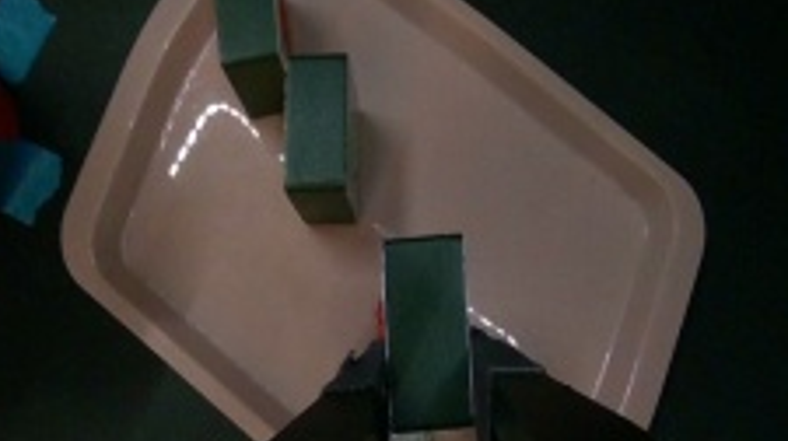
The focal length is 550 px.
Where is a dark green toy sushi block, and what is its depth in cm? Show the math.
Pixel: (246, 5)
Opposite edges: (219, 28), (282, 21)
Size in pixels = √((282 − 219)² + (28 − 21)²) = 63 px
True size ≈ 2.1 cm
Depth = focal length × true size / size in pixels = 550 × 2.1 / 63 = 18.3 cm
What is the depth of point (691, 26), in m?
0.232
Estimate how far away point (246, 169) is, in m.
0.220
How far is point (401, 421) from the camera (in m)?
0.131
